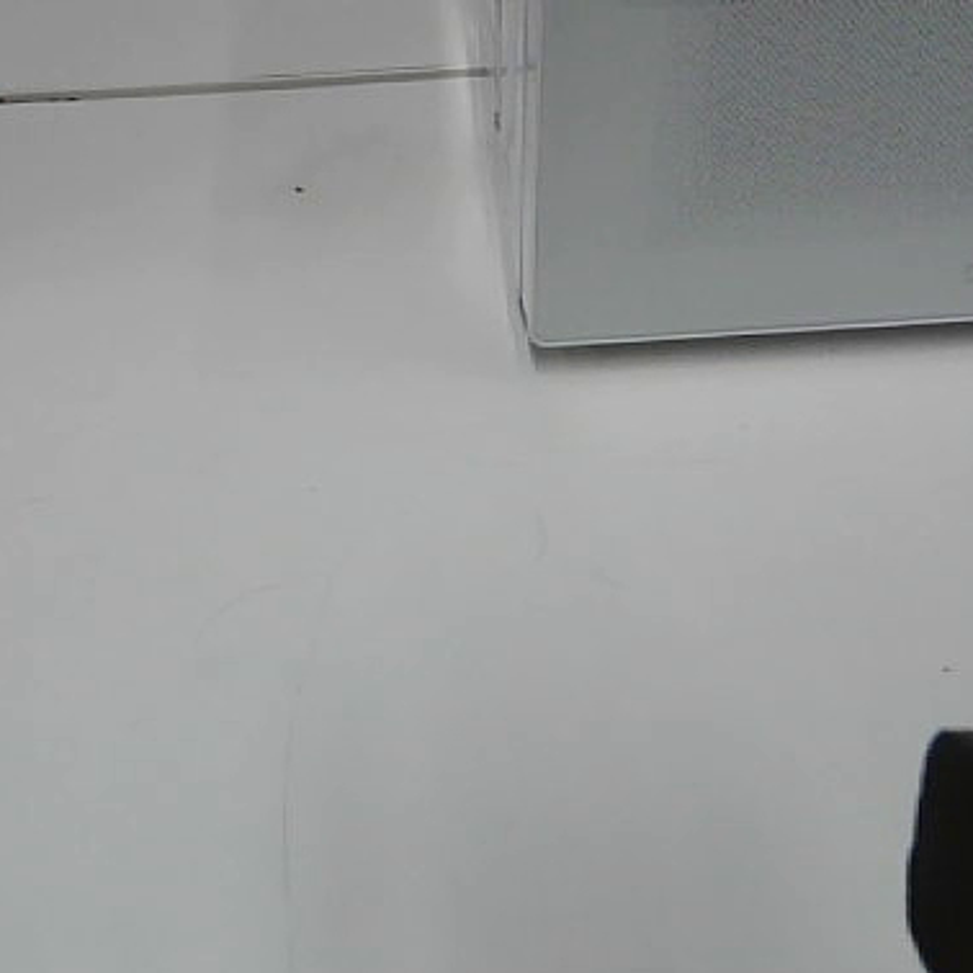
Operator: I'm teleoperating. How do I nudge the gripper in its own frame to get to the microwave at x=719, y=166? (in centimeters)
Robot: Right 11.5 centimetres, up 4.2 centimetres and forward 38.4 centimetres
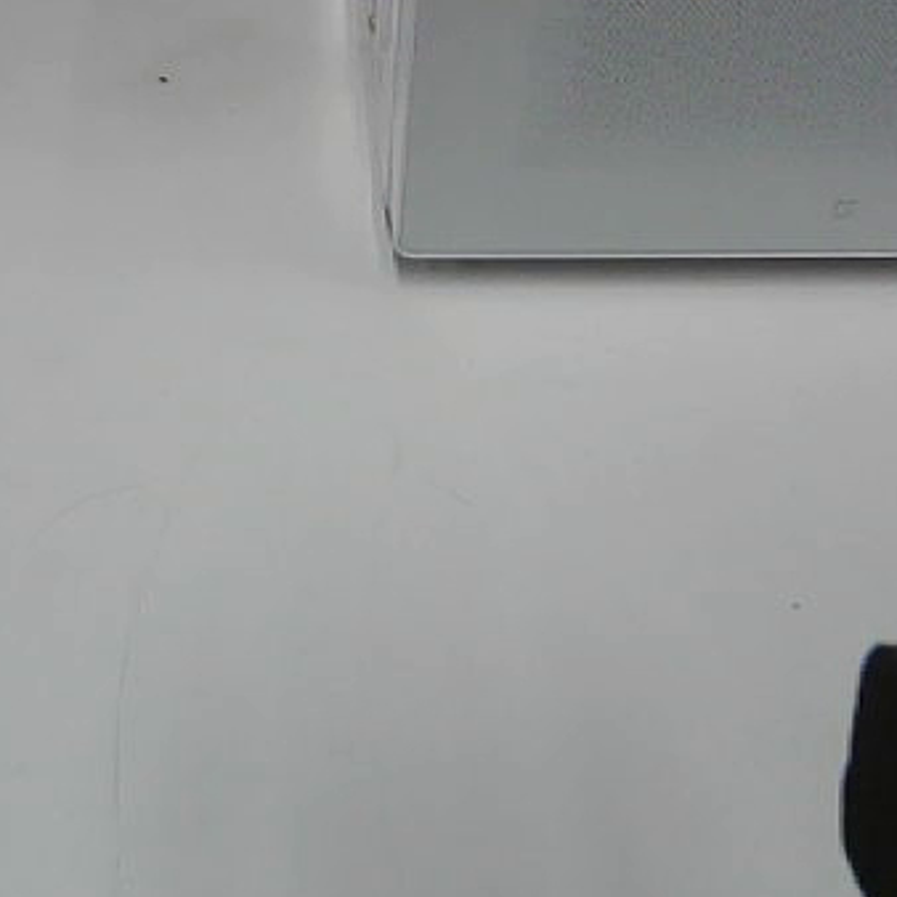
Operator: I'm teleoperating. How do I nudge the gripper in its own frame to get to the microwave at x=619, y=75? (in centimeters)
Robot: Right 10.4 centimetres, up 3.7 centimetres and forward 38.8 centimetres
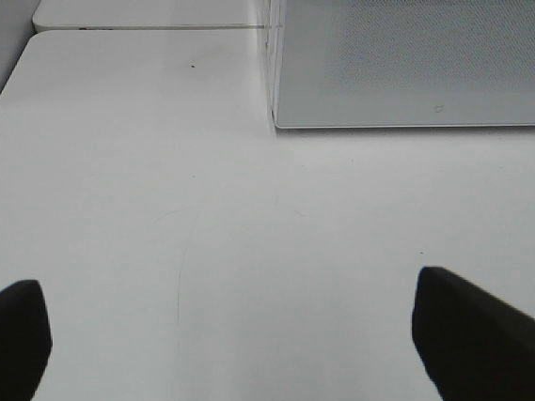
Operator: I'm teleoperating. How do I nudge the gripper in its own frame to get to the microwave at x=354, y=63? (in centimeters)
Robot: Right 12.6 centimetres, up 4.0 centimetres and forward 37.9 centimetres
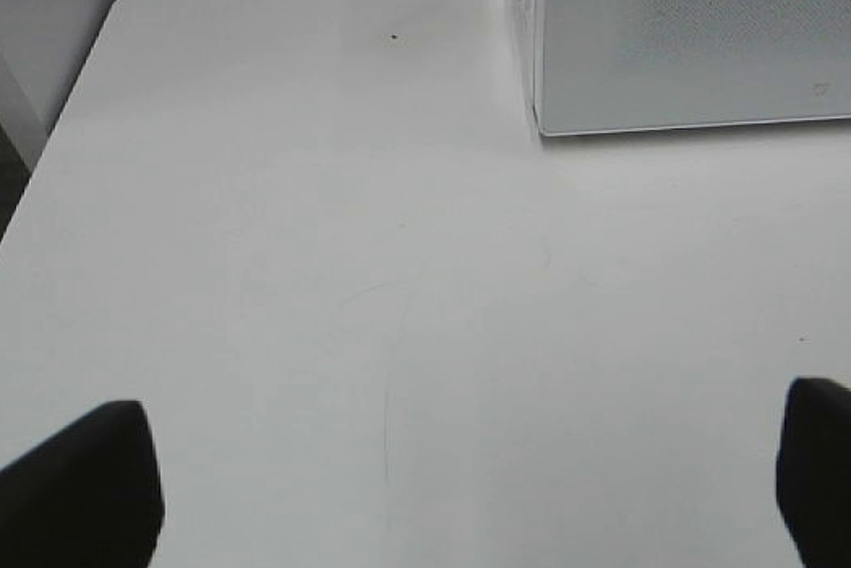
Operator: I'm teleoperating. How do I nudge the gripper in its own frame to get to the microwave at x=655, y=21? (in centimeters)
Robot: Right 11.3 centimetres, up 4.2 centimetres and forward 38.5 centimetres
